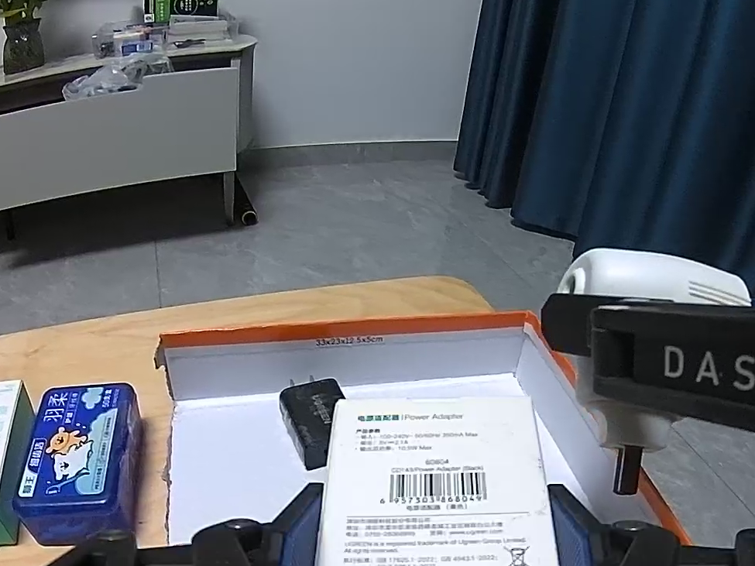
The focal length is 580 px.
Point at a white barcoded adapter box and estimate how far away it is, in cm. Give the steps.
Pixel: (440, 526)
Edges: (320, 519), (552, 520)
Size in the image = √((552 − 320)² + (520 − 519)²) = 232 px
Physical size ≈ 5.4 cm
Distance = focal length × physical size ÷ size in the image = 580 × 5.4 ÷ 232 = 13.5 cm
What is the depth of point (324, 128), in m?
1.666
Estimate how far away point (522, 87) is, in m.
1.423
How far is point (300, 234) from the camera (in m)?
1.358
